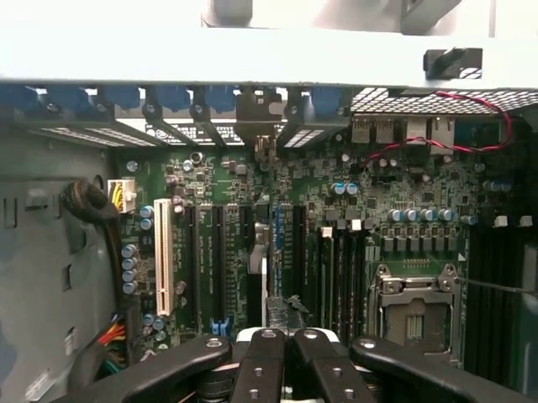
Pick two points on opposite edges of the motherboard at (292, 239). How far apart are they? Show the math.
True span ≈ 27.3 cm
Opposite edges: (122, 236), (468, 243)
Span in the image = √((468 − 122)² + (243 − 236)²) = 346 px
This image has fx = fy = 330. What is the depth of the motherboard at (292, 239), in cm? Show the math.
Depth = focal length × true span ÷ span in the image = 330 × 27.3 ÷ 346 = 26.0 cm
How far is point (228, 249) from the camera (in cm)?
25.6
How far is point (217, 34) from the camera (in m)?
0.099
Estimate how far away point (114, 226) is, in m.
0.241
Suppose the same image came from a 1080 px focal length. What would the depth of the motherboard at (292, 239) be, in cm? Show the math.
Depth = focal length × true span ÷ span in the image = 1080 × 27.3 ÷ 346 = 85.2 cm
